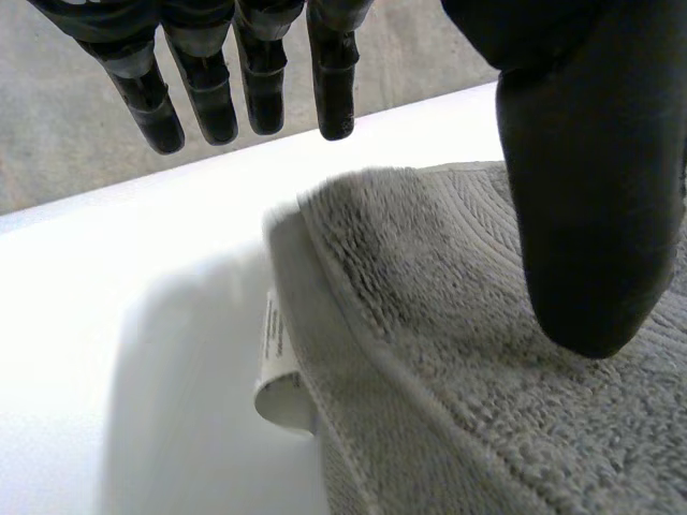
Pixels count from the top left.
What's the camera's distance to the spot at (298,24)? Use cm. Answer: 51.6 centimetres.
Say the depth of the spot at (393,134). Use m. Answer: 0.461 metres.
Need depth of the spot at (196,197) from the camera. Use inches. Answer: 15.3 inches.
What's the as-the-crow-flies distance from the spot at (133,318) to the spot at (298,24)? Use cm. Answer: 44.2 centimetres.
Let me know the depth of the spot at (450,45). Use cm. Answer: 60.0 centimetres.
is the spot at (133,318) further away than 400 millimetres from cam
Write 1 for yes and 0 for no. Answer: 0
